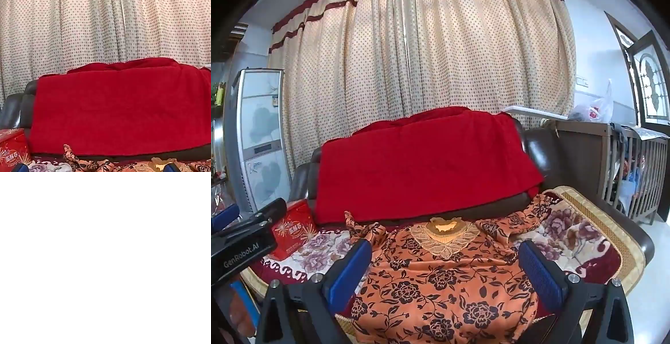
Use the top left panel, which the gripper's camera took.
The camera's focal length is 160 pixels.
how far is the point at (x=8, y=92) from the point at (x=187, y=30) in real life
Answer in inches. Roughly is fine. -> 65 inches.
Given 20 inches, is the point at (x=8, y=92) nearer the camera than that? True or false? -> False.
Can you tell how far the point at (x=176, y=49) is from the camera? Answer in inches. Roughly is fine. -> 43 inches.
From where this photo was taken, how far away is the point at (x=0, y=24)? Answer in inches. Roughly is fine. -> 48 inches.
